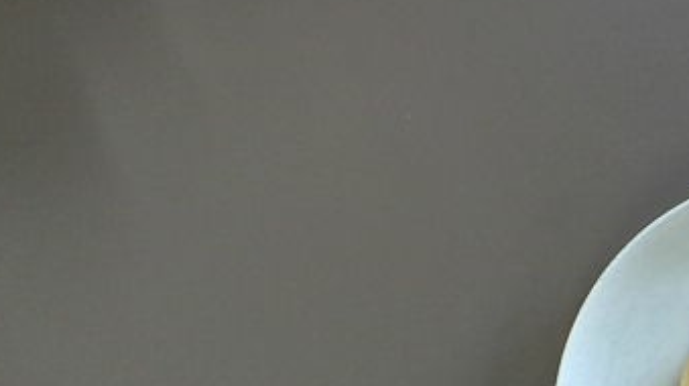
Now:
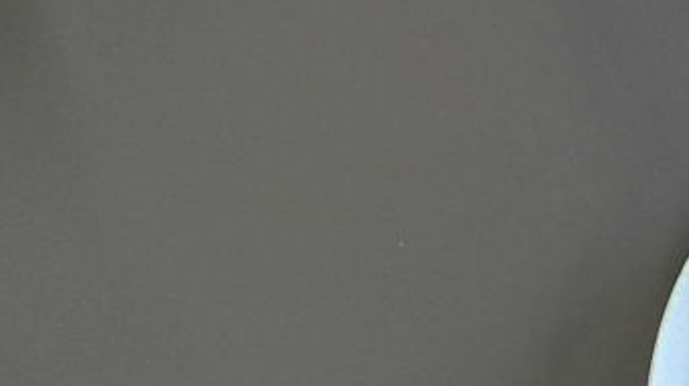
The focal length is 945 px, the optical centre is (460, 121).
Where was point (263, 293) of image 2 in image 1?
[271, 348]
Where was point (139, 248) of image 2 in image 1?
[177, 317]
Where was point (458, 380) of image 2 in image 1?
out of view
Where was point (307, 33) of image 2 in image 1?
[302, 151]
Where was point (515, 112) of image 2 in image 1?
[457, 207]
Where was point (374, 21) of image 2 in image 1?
[352, 141]
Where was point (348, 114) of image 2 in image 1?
[333, 211]
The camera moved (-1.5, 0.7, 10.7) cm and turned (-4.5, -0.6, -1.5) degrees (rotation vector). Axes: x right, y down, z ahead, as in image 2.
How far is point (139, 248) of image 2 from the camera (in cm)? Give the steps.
Same point in image 1: (177, 317)
Lens distortion: small
Corrected for the turn = (177, 317) rotated by (4.5, 0.6, 1.5) degrees = (187, 233)
Parallax in x = 187 - 139 = 48 px
Pixels from centre = 187 - 460 = -273 px
Depth = (focal length * move right - pixels from centre * move ahead) / parallax = (945 * (-1.5) - (-273) * 10.7) / 48 = (-1417.5 - (-2921.1)) / 48 = 1503.6 / 48 = 31.3 cm
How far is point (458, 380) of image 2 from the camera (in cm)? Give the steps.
Same point in image 1: out of view, so can't triangulate
Estimated depth: about 29.6 cm
